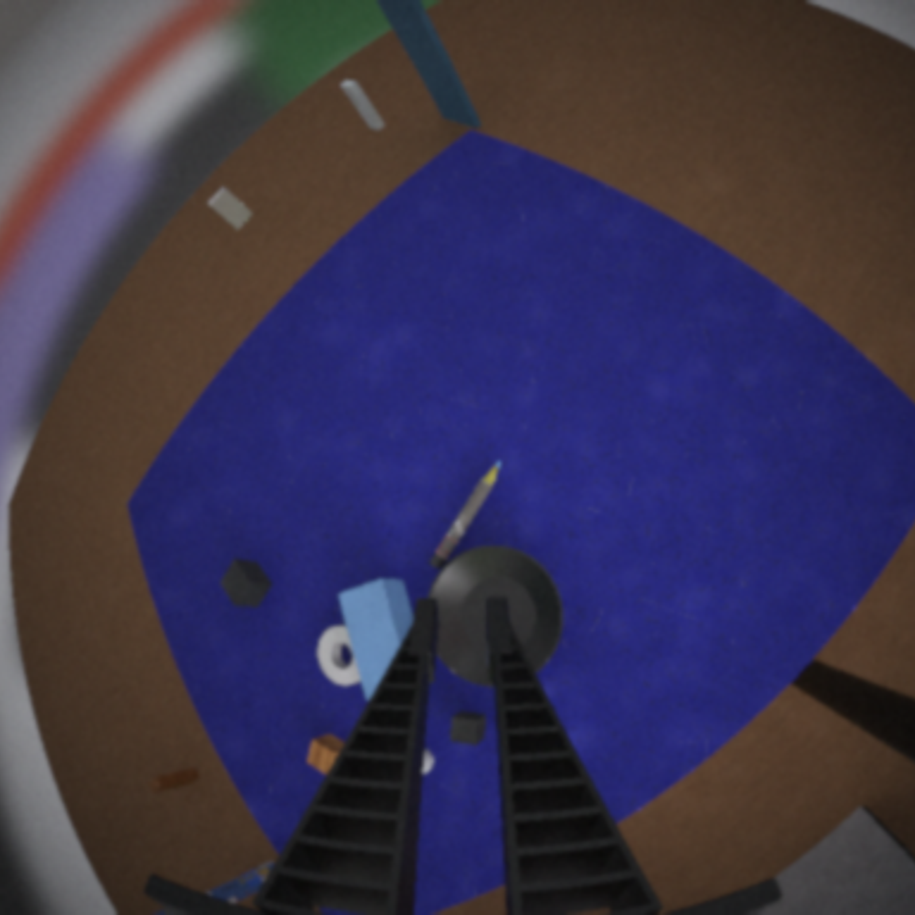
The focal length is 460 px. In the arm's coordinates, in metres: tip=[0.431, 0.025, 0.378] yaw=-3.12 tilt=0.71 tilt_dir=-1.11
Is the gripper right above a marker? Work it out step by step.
Marker: pixel (463, 518)
Going straight down, the gripper lands at: (573, 597)
Gap right in the picture ~ -0.108 m
Gap up in the picture ~ 0.085 m
Picture right, in the arm's axes = (cos(yaw), sin(yaw)) = (cos(-3.12), sin(-3.12)) = (-1.000, -0.022)
Picture up, in the arm's axes = (-sin(yaw), cos(yaw)) = (0.022, -1.000)
Move = gap right * picture right + gap up * picture up = -0.108 * (-1.000, -0.022) + 0.085 * (0.022, -1.000) = (0.110, -0.083) m
New position = tip + move = (0.431, 0.025) + (0.110, -0.083) = (0.541, -0.058) m
Length of the move = sqrt(0.110**2 + (-0.083)**2) = 0.138 m
Lined up (within 0.02 m)? 0.138 >= 0.02, so no
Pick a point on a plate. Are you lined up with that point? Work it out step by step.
Plate: pixel (468, 608)
Going straight down, the gripper lands at: (573, 597)
Gap right in the picture ~ -0.108 m
Gap up in the picture ~ -0.009 m
Picture right, in the arm's axes = (cos(yaw), sin(yaw)) = (cos(-3.12), sin(-3.12)) = (-1.000, -0.022)
Picture up, in the arm's axes = (-sin(yaw), cos(yaw)) = (0.022, -1.000)
Move = gap right * picture right + gap up * picture up = -0.108 * (-1.000, -0.022) + (-0.009) * (0.022, -1.000) = (0.108, 0.011) m
New position = tip + move = (0.431, 0.025) + (0.108, 0.011) = (0.539, 0.036) m
Length of the move = sqrt(0.108**2 + 0.011**2) = 0.109 m
Lined up (within 0.02 m)? 0.109 >= 0.02, so no
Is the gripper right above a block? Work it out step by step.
Block: pixel (468, 727)
Going straight down, the gripper lands at: (573, 597)
Gap right in the picture ~ -0.102 m
Gap up in the picture ~ -0.130 m
Picture right, in the arm's axes = (cos(yaw), sin(yaw)) = (cos(-3.12), sin(-3.12)) = (-1.000, -0.022)
Picture up, in the arm's axes = (-sin(yaw), cos(yaw)) = (0.022, -1.000)
Move = gap right * picture right + gap up * picture up = -0.102 * (-1.000, -0.022) + (-0.130) * (0.022, -1.000) = (0.099, 0.132) m
New position = tip + move = (0.431, 0.025) + (0.099, 0.132) = (0.530, 0.157) m
Length of the move = sqrt(0.099**2 + 0.132**2) = 0.165 m
Lined up (within 0.02 m)? 0.165 >= 0.02, so no
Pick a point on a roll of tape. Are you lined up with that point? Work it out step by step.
Roll of tape: pixel (334, 656)
Going straight down, the gripper lands at: (573, 597)
Gap right in the picture ~ -0.274 m
Gap up in the picture ~ -0.070 m
Picture right, in the arm's axes = (cos(yaw), sin(yaw)) = (cos(-3.12), sin(-3.12)) = (-1.000, -0.022)
Picture up, in the arm's axes = (-sin(yaw), cos(yaw)) = (0.022, -1.000)
Move = gap right * picture right + gap up * picture up = -0.274 * (-1.000, -0.022) + (-0.070) * (0.022, -1.000) = (0.272, 0.076) m
New position = tip + move = (0.431, 0.025) + (0.272, 0.076) = (0.703, 0.101) m
Length of the move = sqrt(0.272**2 + 0.076**2) = 0.282 m
Lined up (within 0.02 m)? 0.282 >= 0.02, so no
